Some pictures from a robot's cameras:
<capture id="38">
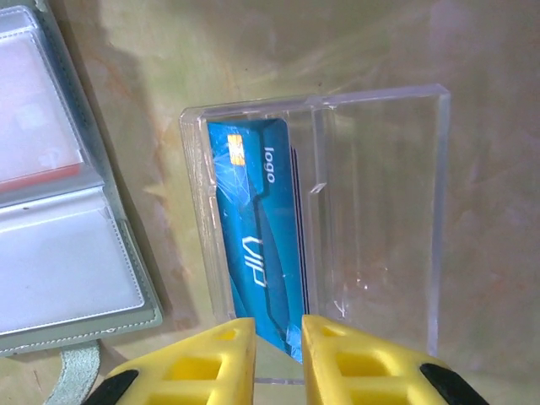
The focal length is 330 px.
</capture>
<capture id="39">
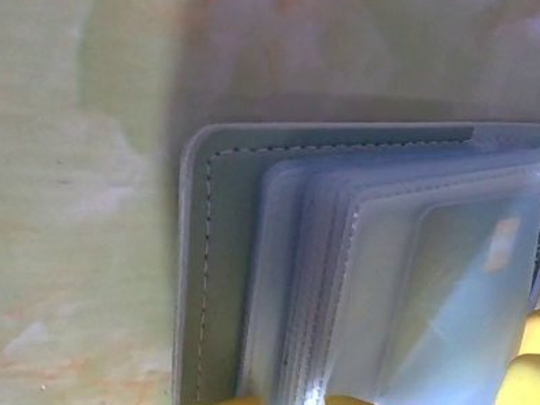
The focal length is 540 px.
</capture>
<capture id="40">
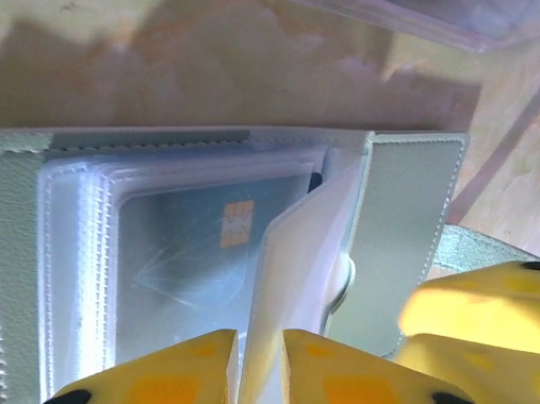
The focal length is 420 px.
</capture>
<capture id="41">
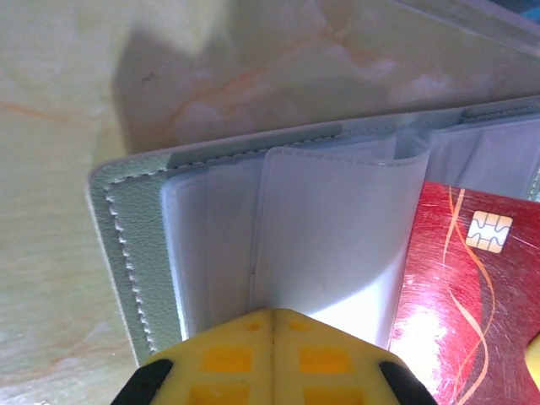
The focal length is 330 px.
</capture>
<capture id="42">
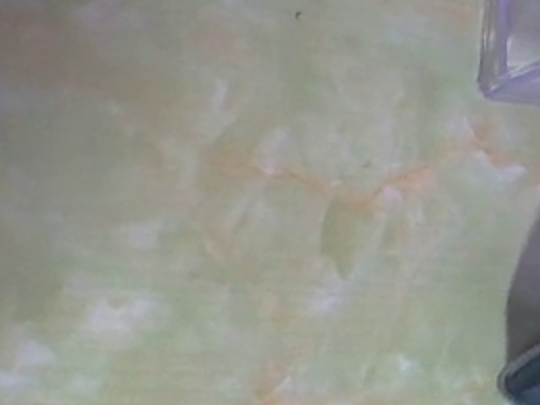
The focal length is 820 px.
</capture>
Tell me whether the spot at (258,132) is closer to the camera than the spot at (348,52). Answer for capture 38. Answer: Yes
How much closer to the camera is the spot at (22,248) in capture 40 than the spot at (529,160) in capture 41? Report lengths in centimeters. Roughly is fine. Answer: 5 centimeters
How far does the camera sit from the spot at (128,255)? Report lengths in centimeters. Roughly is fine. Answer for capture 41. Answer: 7 centimeters
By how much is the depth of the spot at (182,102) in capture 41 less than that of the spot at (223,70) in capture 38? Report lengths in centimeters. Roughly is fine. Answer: 7 centimeters
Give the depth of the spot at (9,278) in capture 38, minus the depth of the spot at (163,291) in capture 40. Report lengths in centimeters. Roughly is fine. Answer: 7 centimeters
